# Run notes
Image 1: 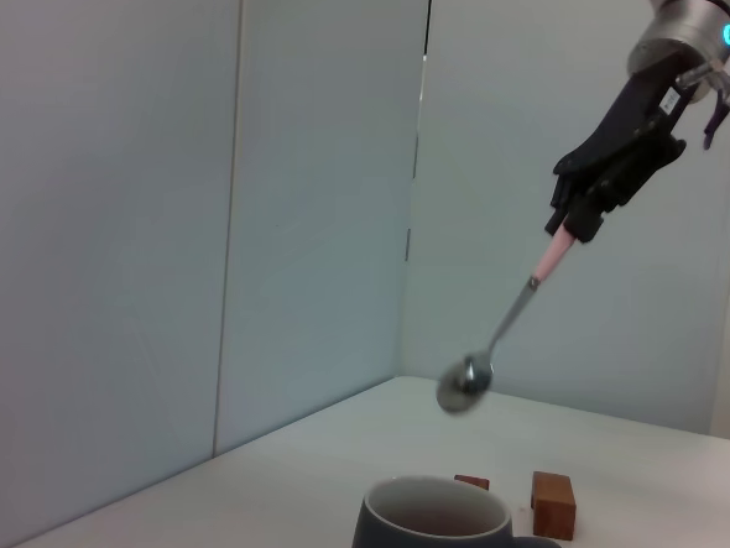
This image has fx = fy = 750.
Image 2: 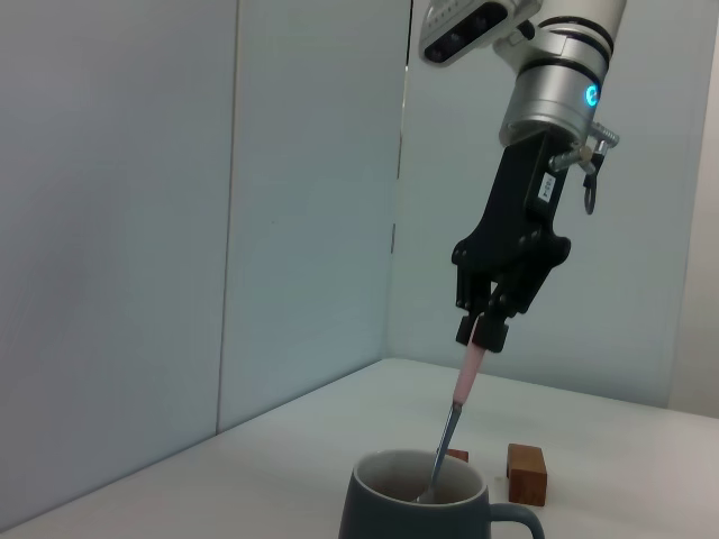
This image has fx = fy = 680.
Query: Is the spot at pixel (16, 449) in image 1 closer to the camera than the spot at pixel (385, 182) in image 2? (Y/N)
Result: Y.
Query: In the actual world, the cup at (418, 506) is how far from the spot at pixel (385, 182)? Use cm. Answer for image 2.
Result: About 66.1 cm.
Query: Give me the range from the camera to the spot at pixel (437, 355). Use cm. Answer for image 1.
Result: About 103.3 cm.
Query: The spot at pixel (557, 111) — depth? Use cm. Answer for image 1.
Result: About 95.3 cm.
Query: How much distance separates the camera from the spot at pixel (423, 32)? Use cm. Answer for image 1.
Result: About 99.4 cm.
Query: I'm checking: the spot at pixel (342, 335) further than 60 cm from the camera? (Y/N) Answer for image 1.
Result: Y.
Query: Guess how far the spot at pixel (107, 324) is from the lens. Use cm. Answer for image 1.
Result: About 55.4 cm.
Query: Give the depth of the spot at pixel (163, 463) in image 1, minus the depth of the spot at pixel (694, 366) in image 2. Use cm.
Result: -51.1 cm.
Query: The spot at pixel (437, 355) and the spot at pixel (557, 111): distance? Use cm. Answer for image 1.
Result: About 35.4 cm.
